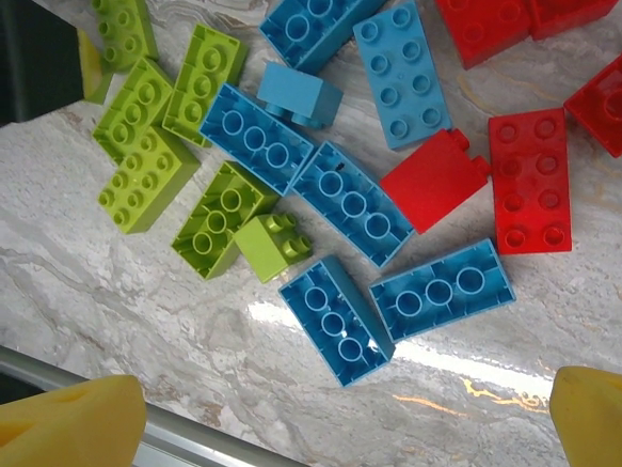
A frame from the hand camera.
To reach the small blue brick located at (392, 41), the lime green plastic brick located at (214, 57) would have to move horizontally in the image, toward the right.
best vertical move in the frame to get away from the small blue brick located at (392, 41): down
